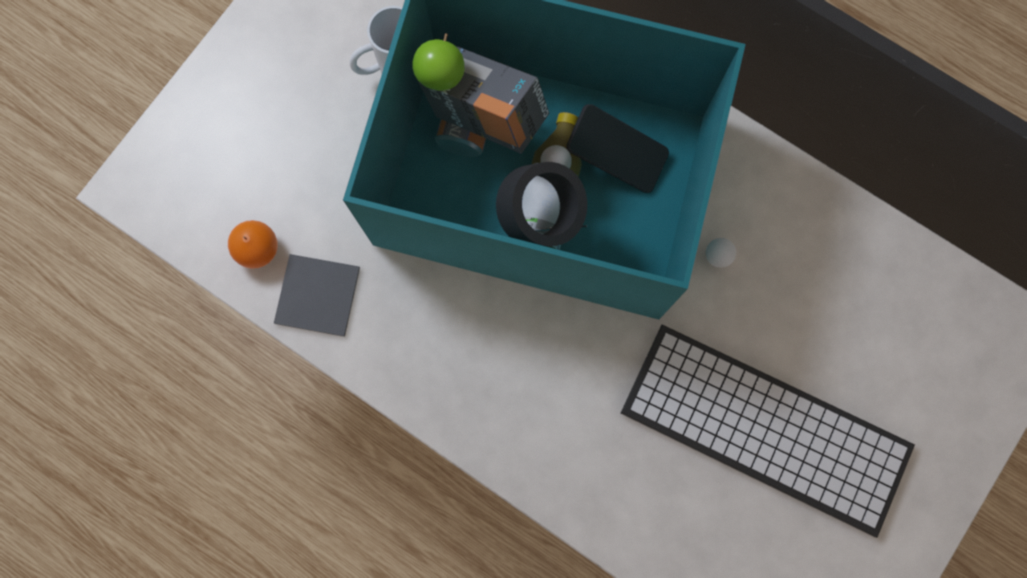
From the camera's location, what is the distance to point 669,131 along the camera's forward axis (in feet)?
4.25

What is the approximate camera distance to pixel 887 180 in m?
1.43

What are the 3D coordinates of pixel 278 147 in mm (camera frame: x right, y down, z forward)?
(-327, -197, 1300)

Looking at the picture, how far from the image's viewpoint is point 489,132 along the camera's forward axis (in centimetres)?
116.9

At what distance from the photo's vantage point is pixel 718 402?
1.21 m

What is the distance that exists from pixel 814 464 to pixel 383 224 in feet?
2.05

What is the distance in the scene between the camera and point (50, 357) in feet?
6.58

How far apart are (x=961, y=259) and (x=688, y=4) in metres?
0.52

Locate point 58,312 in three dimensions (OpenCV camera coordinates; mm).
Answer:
(-988, 51, 2026)

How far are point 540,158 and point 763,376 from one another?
409 millimetres

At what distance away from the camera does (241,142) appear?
1.30 meters

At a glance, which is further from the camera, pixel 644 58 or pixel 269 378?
pixel 269 378

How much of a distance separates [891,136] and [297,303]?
0.86 m

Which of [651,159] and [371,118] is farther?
[651,159]

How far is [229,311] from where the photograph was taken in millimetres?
2023

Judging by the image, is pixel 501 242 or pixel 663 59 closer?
pixel 501 242

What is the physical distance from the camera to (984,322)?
49.03 inches
